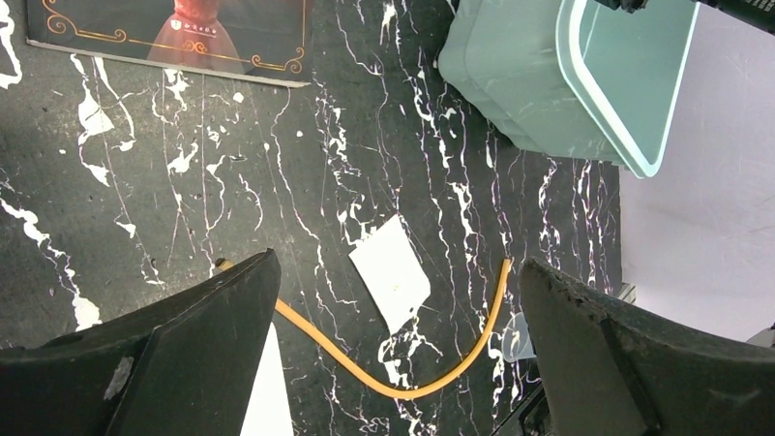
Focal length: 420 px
how far is the teal bin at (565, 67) off the gripper centerline, left or right? Report lengths in cm.
right by 11 cm

Is the arm lined up on the dark-covered book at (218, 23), give or take 4 cm? Yes or no?
no

Tell me how far into the scene the teal bin sits, measured from the camera. Report lengths in cm.
about 27 cm

Forward distance along the approach axis, fingertips to the dark-covered book? Report lengths in cm.
about 16 cm

